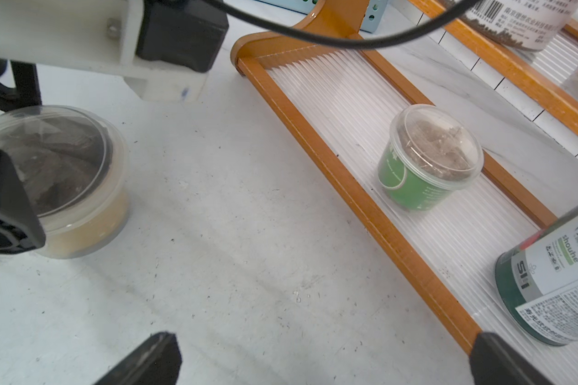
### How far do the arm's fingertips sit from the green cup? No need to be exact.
18 centimetres

